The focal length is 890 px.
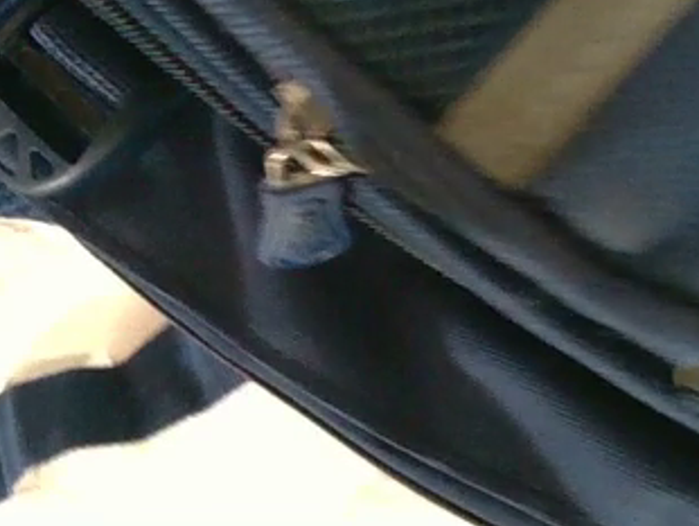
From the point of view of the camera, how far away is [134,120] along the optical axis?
151mm

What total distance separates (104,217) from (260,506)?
0.08 metres

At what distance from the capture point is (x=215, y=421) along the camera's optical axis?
0.679 feet

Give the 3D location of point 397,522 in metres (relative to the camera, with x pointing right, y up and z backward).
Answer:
(0.011, -0.057, -0.194)

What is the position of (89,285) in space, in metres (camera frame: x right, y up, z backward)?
(-0.063, -0.005, -0.215)

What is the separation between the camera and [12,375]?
22.4 cm

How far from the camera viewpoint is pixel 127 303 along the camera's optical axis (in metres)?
0.21

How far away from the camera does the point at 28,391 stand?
0.725ft

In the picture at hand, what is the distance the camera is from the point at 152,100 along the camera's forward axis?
0.15m

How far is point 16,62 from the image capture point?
0.16m

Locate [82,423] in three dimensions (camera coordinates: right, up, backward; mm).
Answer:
(-65, -39, -217)

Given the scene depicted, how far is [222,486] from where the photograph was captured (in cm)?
20.8

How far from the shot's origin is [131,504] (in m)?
0.22
